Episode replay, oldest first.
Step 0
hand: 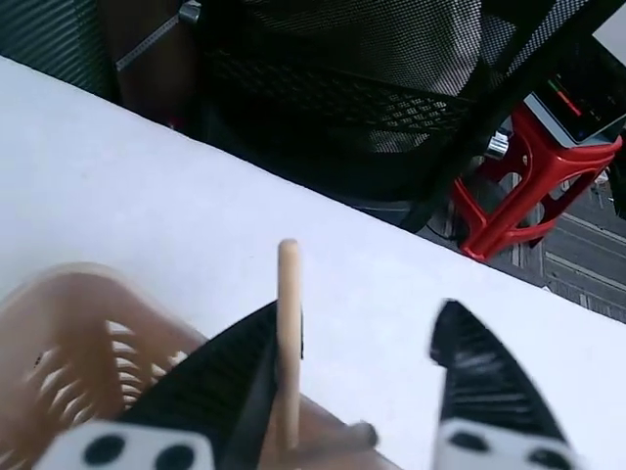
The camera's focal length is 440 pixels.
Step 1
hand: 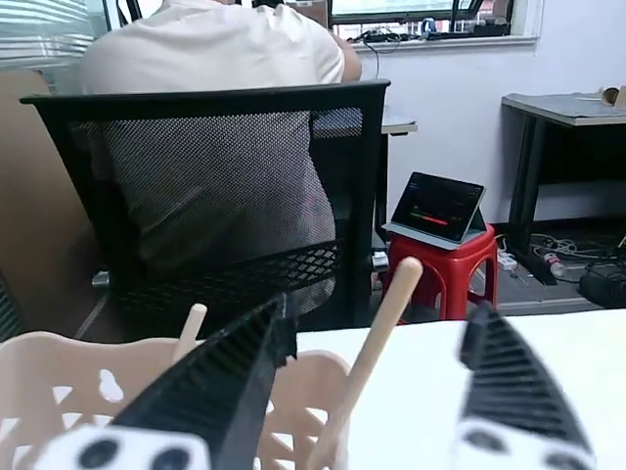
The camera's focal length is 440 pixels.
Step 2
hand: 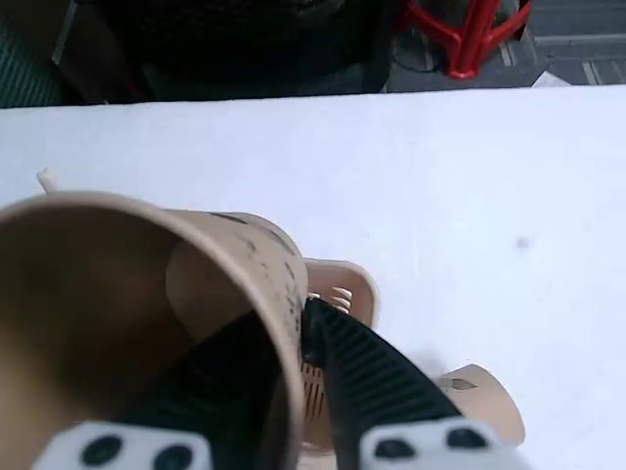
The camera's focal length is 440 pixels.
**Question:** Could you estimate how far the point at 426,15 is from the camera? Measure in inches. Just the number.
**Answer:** 47.4

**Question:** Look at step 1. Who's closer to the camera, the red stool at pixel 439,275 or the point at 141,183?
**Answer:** point at 141,183

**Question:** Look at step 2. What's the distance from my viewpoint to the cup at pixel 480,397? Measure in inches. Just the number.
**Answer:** 10.1

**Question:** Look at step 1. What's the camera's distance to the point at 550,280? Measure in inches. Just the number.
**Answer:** 67.4

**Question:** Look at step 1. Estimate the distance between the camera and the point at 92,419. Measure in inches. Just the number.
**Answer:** 7.9

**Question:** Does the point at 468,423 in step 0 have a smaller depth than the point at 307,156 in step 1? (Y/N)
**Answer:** Y.

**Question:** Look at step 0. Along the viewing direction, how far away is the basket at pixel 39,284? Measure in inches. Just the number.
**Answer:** 4.2

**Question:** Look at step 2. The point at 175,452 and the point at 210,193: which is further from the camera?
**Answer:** point at 210,193

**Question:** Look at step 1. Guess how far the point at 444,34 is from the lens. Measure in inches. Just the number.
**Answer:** 71.1

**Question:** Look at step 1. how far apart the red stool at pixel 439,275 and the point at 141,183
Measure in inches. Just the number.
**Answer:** 32.6

